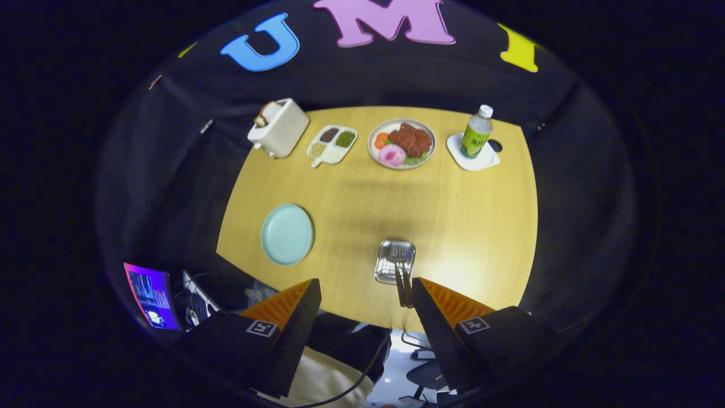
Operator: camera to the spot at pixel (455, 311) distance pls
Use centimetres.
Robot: The depth is 9 centimetres.
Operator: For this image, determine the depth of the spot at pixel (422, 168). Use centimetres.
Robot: About 49 centimetres.
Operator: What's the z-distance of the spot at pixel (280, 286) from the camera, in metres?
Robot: Somewhere near 0.51 metres.
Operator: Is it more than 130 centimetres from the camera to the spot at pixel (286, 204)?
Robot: No
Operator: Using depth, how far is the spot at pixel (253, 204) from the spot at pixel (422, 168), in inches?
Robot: Around 25 inches, point to point.
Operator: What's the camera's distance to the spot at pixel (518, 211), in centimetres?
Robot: I'd say 38 centimetres.
